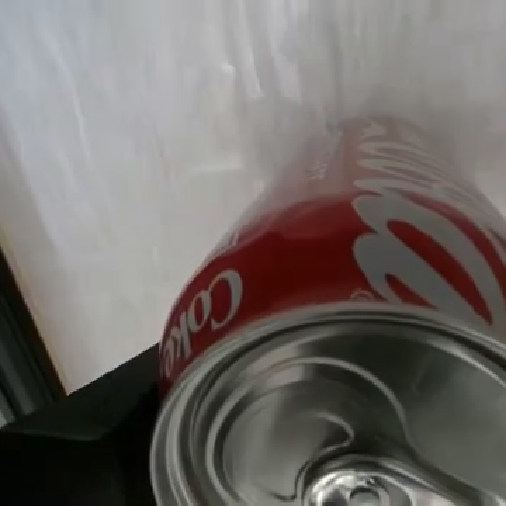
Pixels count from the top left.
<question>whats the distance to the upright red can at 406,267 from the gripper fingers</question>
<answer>Close to 0.053 m.</answer>
